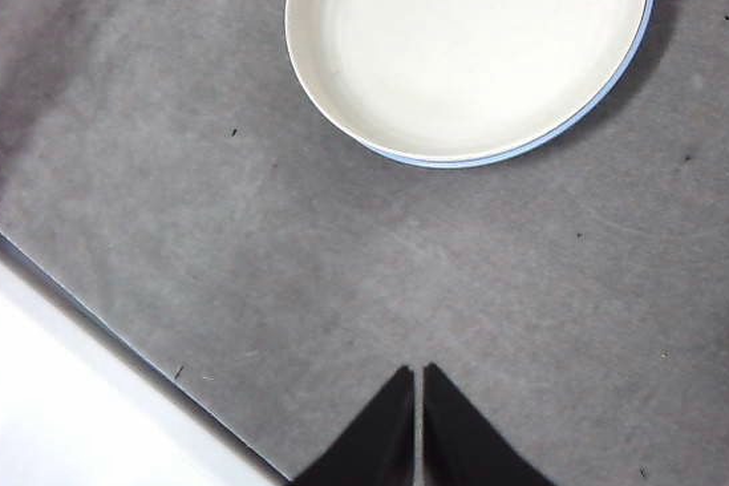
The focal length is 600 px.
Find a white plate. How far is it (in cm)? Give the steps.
Location: (470, 32)
Edge pixels: (287, 46), (639, 46)
Size in pixels = 639 − 287 = 352 px
True size ≈ 19.6 cm
Distance = focal length × true size ÷ size in pixels = 600 × 19.6 ÷ 352 = 33.4 cm
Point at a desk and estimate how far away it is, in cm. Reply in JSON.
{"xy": [644, 324], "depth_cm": 29.0}
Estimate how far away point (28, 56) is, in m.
0.482
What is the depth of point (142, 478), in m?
0.356
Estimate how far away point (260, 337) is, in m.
0.355
